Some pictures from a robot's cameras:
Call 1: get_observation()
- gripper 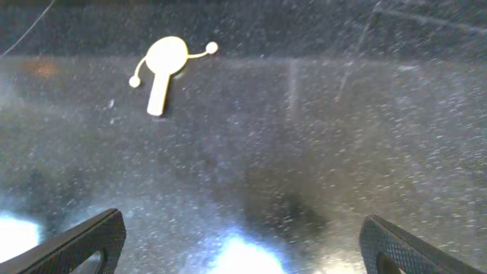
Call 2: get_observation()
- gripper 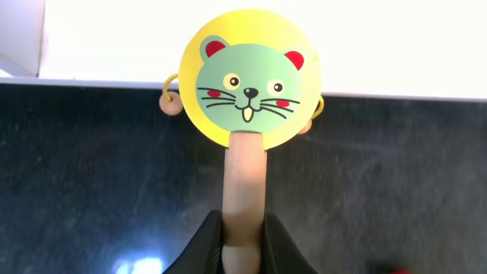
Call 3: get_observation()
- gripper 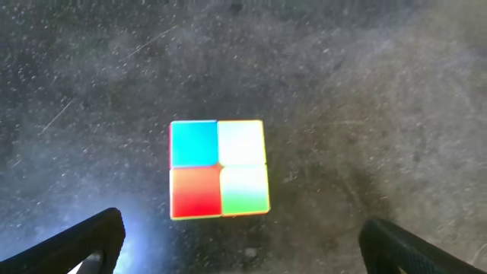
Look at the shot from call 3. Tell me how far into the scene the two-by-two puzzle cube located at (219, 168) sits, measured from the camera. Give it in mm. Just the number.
128
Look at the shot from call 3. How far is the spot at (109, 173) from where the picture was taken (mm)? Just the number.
167
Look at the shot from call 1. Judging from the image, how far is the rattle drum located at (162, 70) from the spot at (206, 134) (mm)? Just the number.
95
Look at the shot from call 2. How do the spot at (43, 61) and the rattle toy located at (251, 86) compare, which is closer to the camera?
rattle toy located at (251, 86)
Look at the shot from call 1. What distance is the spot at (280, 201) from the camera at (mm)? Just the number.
243
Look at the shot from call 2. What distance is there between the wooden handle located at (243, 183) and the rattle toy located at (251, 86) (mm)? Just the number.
33
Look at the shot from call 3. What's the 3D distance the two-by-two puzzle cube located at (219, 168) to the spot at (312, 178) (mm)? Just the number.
87
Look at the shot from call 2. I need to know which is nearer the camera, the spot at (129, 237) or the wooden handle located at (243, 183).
wooden handle located at (243, 183)
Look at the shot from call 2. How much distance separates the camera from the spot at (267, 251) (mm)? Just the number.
79
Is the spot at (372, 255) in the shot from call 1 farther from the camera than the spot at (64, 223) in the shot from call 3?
no
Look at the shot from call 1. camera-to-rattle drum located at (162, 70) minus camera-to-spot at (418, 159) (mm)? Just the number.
63
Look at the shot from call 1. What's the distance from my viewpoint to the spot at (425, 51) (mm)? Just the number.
255
